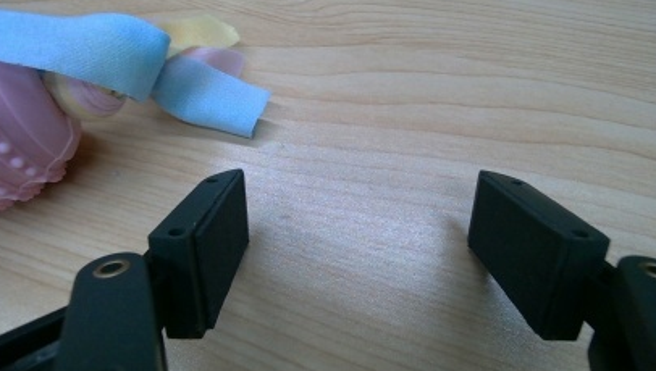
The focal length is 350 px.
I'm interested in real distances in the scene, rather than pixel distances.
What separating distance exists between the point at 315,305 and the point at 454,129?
76 millimetres

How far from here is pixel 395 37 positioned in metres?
0.145

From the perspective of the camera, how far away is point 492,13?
6.00 inches

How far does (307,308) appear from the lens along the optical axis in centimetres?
9.5

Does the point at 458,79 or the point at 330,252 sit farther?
the point at 458,79

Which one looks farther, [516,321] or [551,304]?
[516,321]

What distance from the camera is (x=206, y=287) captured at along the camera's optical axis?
0.201 ft

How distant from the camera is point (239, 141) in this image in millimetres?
121

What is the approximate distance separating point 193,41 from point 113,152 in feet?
0.175

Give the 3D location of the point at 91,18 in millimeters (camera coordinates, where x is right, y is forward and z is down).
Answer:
(-63, 92, -44)

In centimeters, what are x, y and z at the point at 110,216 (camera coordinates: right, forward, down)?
(-6.7, 10.8, 1.0)

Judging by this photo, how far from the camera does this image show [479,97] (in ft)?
0.424

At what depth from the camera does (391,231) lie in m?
0.105

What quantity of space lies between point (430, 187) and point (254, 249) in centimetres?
5.8

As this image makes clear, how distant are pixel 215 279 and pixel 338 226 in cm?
4.7

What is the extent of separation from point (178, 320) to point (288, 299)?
0.039 metres

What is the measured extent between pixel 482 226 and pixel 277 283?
0.184 ft

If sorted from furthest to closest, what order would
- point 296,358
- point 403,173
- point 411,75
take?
point 411,75
point 403,173
point 296,358

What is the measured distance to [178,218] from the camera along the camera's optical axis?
63 millimetres

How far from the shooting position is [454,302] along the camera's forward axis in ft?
0.311

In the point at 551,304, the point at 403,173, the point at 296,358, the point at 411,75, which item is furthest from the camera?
the point at 411,75

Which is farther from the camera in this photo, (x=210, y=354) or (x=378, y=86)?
(x=378, y=86)

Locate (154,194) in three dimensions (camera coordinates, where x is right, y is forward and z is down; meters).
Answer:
(-0.055, 0.111, 0.003)
